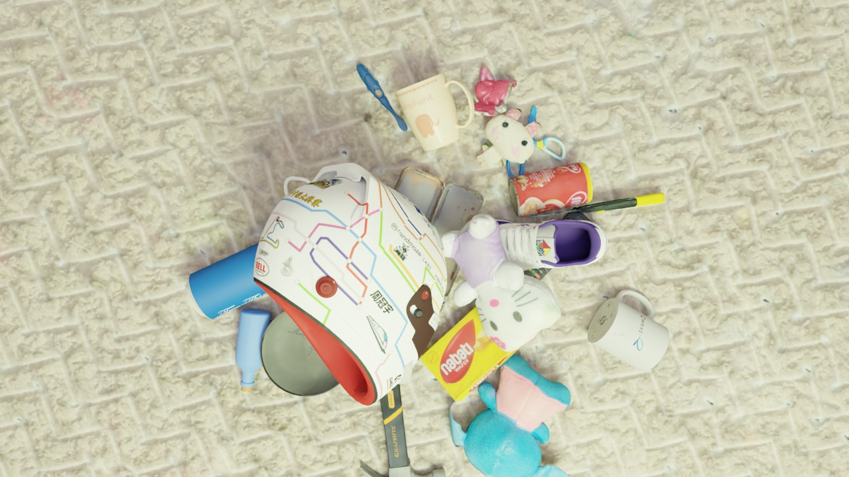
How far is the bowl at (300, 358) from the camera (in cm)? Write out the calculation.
Edges: (272, 319), (324, 392)
Physical size ≈ 14.4 cm
Apparent size = √((324 - 272)² + (392 - 319)²) = 90 px
Focal length ≈ 610 px
Distance from the camera = focal length · physical size / apparent size = 610 · 14.4 / 90 = 97.6 cm
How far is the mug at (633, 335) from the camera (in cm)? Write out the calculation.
Edges: (597, 309), (666, 351)
Physical size ≈ 13.3 cm
Apparent size = √((666 - 597)² + (351 - 309)²) = 81 px
Distance from the camera = focal length · physical size / apparent size = 610 · 13.3 / 81 = 100.2 cm
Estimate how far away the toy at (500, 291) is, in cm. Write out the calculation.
Edges: (448, 233), (531, 340)
Physical size ≈ 20.2 cm
Apparent size = √((531 - 448)² + (340 - 233)²) = 135 px
Distance from the camera = focal length · physical size / apparent size = 610 · 20.2 / 135 = 91.3 cm
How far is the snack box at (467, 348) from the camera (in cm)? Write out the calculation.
Edges: (421, 361), (477, 311)
Physical size ≈ 12.2 cm
Apparent size = √((477 - 421)² + (361 - 311)²) = 75 px
Distance from the camera = focal length · physical size / apparent size = 610 · 12.2 / 75 = 99.2 cm
